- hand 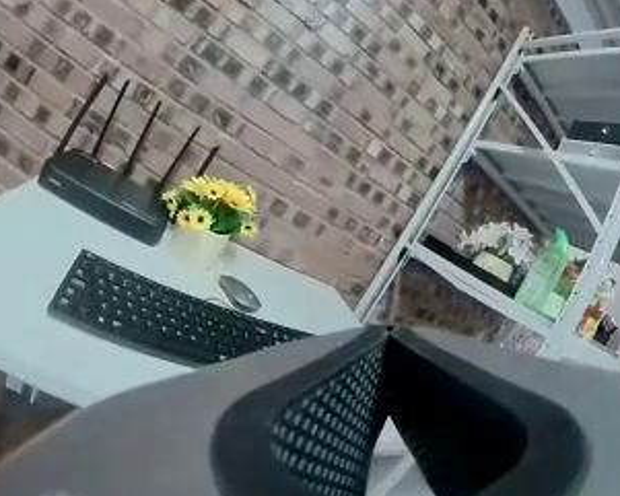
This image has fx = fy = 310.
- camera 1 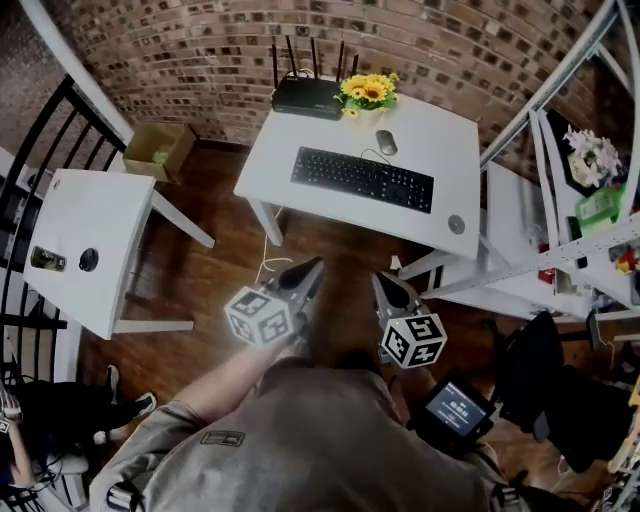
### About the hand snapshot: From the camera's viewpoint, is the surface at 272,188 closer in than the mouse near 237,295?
no

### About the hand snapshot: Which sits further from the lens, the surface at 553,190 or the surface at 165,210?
surface at 553,190

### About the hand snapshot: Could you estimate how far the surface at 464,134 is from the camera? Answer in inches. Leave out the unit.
36.3

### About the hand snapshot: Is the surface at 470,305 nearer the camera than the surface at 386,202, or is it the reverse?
surface at 386,202

